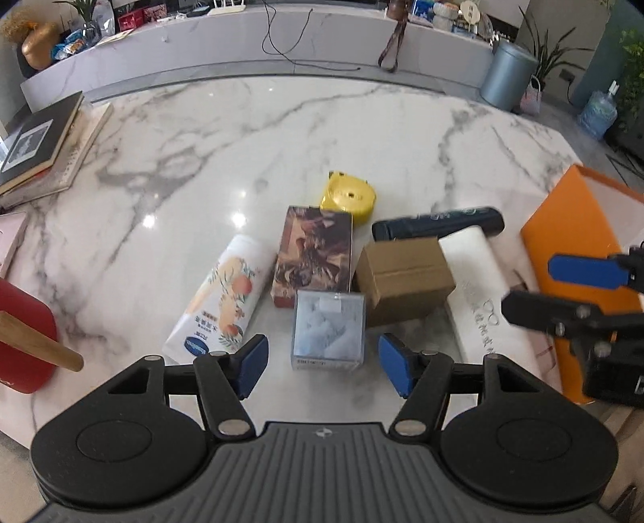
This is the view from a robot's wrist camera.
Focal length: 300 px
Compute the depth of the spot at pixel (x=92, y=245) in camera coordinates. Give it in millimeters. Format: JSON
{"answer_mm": 244}
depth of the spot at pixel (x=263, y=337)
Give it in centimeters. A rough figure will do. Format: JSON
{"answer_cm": 13}
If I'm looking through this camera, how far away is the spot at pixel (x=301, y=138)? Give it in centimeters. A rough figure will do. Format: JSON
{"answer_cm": 34}
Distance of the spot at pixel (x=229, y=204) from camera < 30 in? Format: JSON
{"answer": true}
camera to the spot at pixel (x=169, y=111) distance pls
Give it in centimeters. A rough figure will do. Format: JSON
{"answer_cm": 36}
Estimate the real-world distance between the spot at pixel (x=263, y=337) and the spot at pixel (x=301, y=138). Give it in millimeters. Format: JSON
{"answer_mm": 278}
